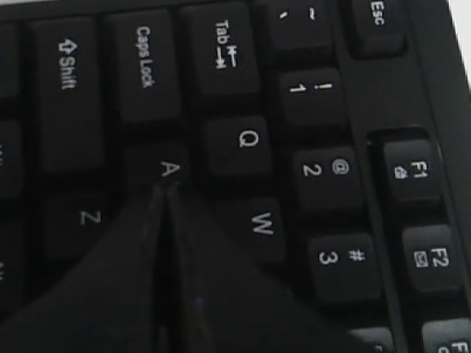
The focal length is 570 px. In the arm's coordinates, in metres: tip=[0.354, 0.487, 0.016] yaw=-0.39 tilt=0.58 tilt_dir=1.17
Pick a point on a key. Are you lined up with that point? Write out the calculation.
Key: at (170, 168)
Spot straight below the gripper: (160, 250)
Error right in the image ≈ 0.001 m
Error up in the image ≈ 0.019 m
Image right, in the arm's axes = (cos(yaw), sin(yaw)) = (cos(-0.39), sin(-0.39)) = (0.925, -0.380)
Image up, in the arm's axes = (-sin(yaw), cos(yaw)) = (0.380, 0.925)
Move = error right × image right + error up × image up = 0.001 × (0.925, -0.380) + 0.019 × (0.380, 0.925) = (0.008, 0.017) m
Goal = tip + move = (0.354, 0.487) + (0.008, 0.017) = (0.362, 0.504) m
Distance to move = √(0.008² + 0.017²) = 0.019 m
Lined up (within 0.02 m)? 0.019 < 0.02, so yes
